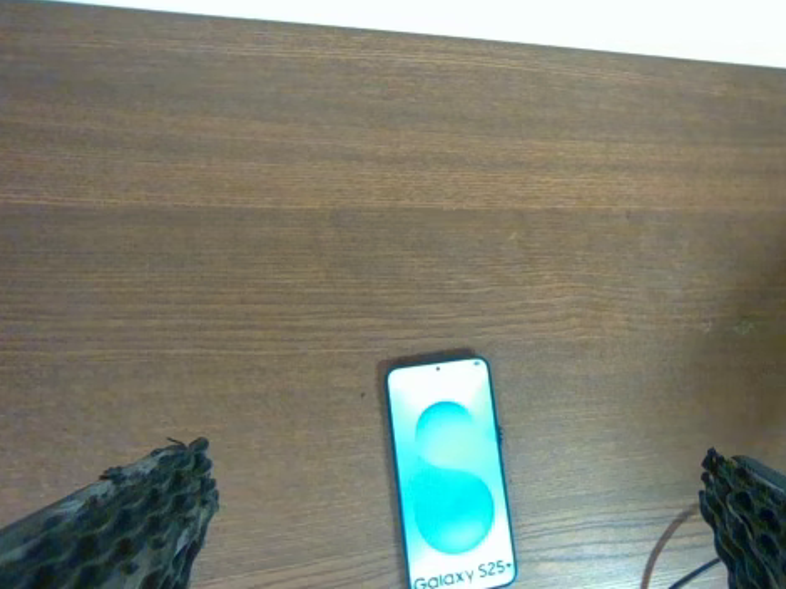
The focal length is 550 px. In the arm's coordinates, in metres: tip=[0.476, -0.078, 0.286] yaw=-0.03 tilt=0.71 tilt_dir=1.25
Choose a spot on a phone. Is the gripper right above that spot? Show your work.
Phone: at (440, 395)
Where the gripper would land: (366, 426)
Error right in the image ≈ 0.050 m
Error up in the image ≈ 0.022 m
Image right, in the arm's axes = (cos(yaw), sin(yaw)) = (cos(-0.03), sin(-0.03)) = (1.000, -0.030)
Image up, in the arm's axes = (-sin(yaw), cos(yaw)) = (0.030, 1.000)
Move = error right × image right + error up × image up = 0.050 × (1.000, -0.030) + 0.022 × (0.030, 1.000) = (0.051, 0.020) m
New position = tip + move = (0.476, -0.078) + (0.051, 0.020) = (0.527, -0.058) m
Length of the move = √(0.051² + 0.020²) = 0.055 m
Lined up (within 0.02 m)? 0.055 ≥ 0.02, so no
